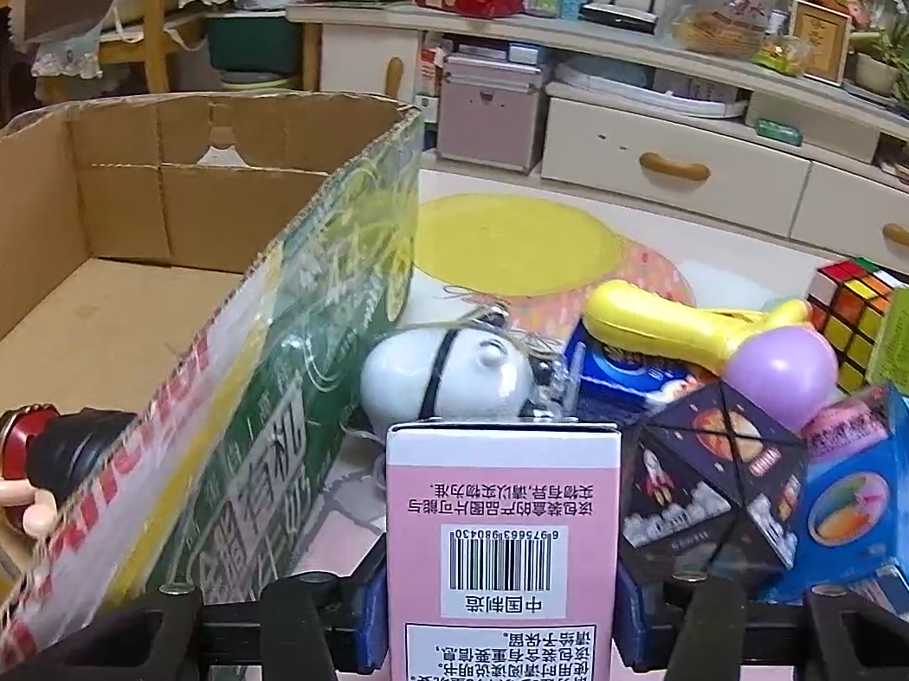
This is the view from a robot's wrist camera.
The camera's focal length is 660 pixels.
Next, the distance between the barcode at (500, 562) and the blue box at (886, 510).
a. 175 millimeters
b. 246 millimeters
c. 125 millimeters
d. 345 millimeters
c. 125 millimeters
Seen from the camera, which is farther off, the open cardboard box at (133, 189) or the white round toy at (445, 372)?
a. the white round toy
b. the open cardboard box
b. the open cardboard box
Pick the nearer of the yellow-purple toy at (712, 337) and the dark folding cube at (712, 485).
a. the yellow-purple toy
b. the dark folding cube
b. the dark folding cube
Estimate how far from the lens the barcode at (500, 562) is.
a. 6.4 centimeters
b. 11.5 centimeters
b. 11.5 centimeters
